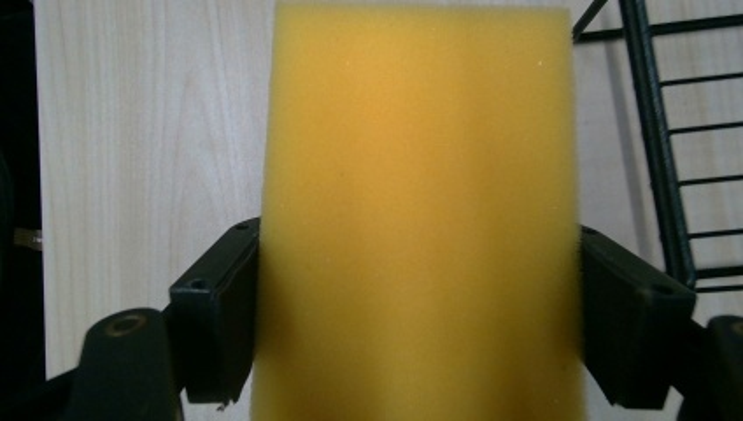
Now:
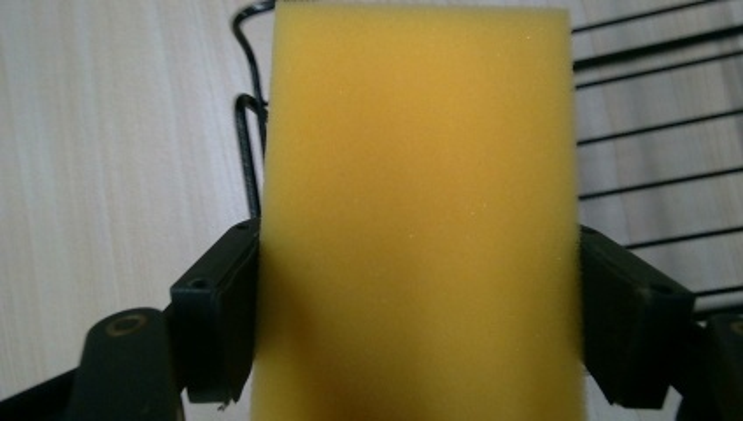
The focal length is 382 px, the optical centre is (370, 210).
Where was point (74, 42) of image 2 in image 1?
out of view
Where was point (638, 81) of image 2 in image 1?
out of view
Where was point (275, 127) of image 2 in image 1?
moved
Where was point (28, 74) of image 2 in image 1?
out of view
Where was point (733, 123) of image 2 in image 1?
out of view
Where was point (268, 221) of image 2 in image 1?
on the gripper
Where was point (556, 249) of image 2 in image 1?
moved
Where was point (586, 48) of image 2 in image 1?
out of view
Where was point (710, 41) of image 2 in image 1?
out of view
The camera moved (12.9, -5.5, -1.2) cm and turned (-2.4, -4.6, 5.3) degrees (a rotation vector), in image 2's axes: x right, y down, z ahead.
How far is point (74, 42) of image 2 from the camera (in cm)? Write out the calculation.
Same point in image 1: out of view, so can't triangulate
Estimated depth ≈ 18.3 cm
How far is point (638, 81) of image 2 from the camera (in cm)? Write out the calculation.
Same point in image 1: out of view, so can't triangulate
Estimated depth ≈ 15.1 cm
